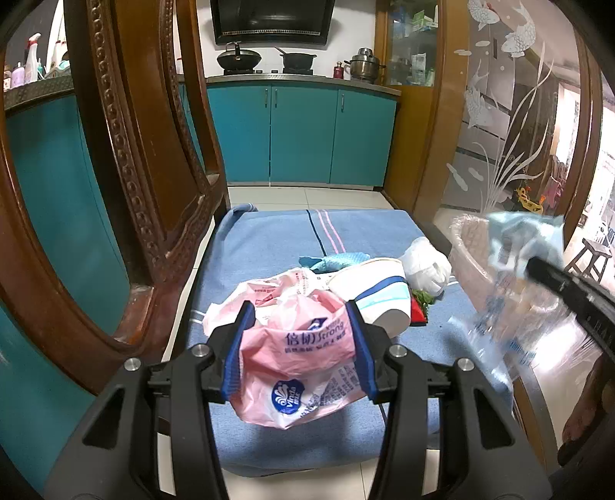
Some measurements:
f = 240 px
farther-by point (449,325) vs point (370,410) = 7.7 centimeters.
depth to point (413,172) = 125.9 centimeters.
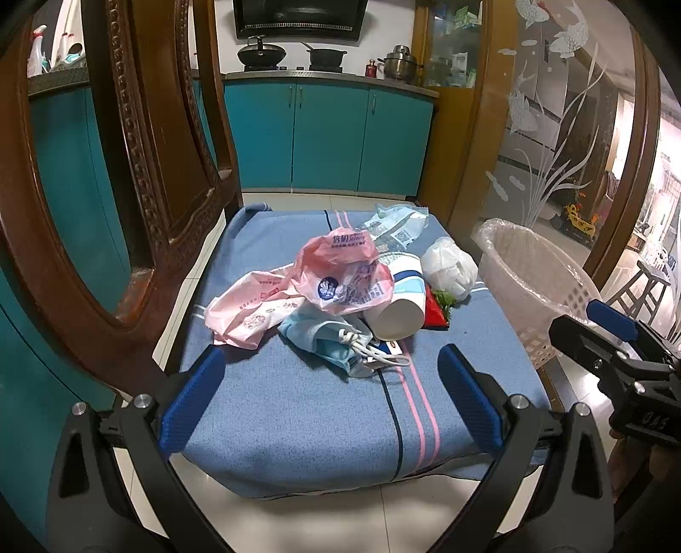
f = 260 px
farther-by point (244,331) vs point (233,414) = 4.1 centimeters.
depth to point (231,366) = 22.8 centimeters.
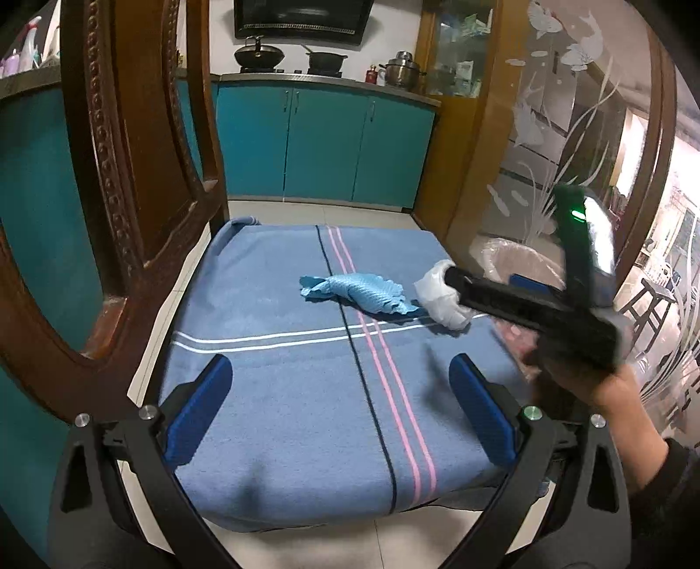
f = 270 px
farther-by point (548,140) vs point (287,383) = 37.4 centimeters.
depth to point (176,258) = 23.7 centimeters.
